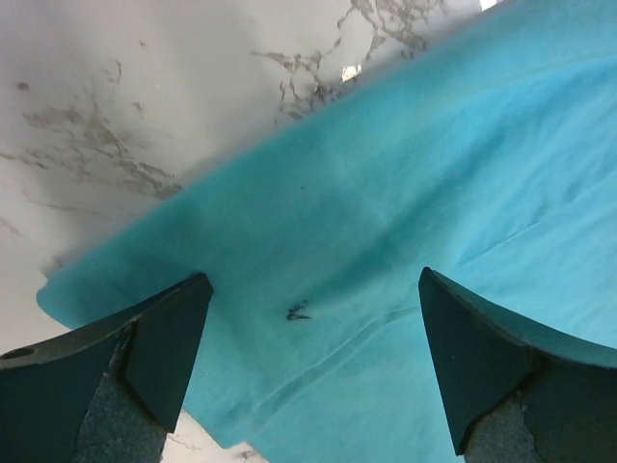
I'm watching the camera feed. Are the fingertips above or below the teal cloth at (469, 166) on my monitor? below
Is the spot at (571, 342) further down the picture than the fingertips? yes
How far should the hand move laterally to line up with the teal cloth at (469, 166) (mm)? right: 66
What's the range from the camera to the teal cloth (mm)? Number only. 155
